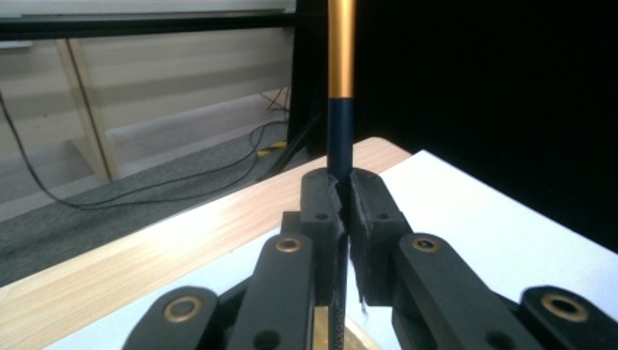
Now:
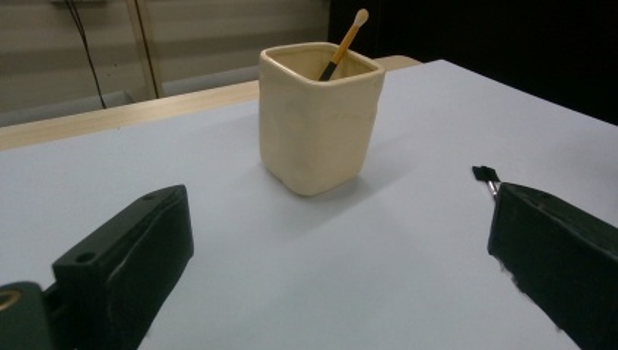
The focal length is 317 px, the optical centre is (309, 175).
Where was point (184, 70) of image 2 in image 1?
[132, 115]
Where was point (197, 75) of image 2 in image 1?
[148, 119]
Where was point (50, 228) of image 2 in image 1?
out of view
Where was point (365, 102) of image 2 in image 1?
out of view
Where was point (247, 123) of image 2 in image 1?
hidden
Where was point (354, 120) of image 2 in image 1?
out of view
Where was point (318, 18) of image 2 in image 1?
[281, 52]
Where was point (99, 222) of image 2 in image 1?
out of view
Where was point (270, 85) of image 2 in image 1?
out of view
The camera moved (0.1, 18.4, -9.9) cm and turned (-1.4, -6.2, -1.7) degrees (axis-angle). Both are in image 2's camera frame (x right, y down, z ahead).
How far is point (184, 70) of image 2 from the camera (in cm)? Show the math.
Same point in image 1: (132, 115)
Lens distortion: small
Corrected for the turn = (132, 115) rotated by (1.4, 6.2, 1.7) degrees = (176, 106)
Parallax in y = 106 - 70 = 36 px
Pixels from centre = 106 - 175 = -69 px
Depth = (focal length * move down - pixels from centre * move ahead) / parallax = (317 * 18.4 - (-69) * (-9.9)) / 36 = (5832.8 - 683.1) / 36 = 5149.7 / 36 = 143.0 cm
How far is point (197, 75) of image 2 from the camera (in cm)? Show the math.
Same point in image 1: (148, 119)
Lens distortion: small
Corrected for the turn = (148, 119) rotated by (1.4, 6.2, 1.7) degrees = (190, 110)
Parallax in y = 110 - 75 = 35 px
Pixels from centre = 110 - 175 = -65 px
Depth = (focal length * move down - pixels from centre * move ahead) / parallax = (317 * 18.4 - (-65) * (-9.9)) / 35 = (5832.8 - 643.5) / 35 = 5189.3 / 35 = 148.3 cm
